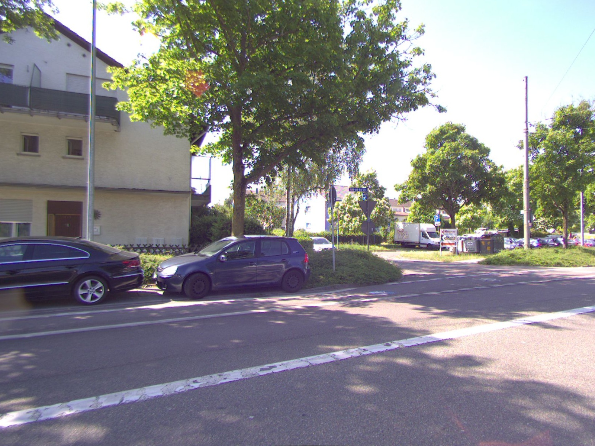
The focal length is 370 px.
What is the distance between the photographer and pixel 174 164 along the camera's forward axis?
18.0m

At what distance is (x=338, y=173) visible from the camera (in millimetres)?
21419

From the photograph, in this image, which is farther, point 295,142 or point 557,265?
point 557,265

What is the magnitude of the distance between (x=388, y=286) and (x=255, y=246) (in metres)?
3.93

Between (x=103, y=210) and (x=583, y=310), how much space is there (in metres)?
17.6

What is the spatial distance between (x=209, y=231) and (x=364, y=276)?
955 cm

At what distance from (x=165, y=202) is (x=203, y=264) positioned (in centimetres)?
995

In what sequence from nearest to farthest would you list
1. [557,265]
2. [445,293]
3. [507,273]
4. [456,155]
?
[445,293] → [507,273] → [557,265] → [456,155]

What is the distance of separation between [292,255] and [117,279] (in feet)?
14.1

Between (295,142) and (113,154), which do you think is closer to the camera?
(295,142)

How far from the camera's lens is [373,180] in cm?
4503

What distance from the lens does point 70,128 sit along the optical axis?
1658cm

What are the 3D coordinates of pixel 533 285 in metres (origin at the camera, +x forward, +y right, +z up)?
(9.84, 6.54, -1.67)

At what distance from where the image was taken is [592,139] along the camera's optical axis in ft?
72.2

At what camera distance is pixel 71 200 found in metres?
16.5

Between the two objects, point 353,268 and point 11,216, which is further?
point 11,216

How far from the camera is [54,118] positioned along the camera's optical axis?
52.0 ft

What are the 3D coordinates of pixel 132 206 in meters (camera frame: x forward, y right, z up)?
(17.36, -7.63, 0.75)

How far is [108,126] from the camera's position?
17.0m

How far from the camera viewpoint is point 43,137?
53.2 feet

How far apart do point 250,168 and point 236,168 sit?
1494 mm

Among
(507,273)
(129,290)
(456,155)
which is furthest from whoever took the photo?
(456,155)

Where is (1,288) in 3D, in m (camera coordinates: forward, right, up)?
(7.27, -5.67, -1.20)
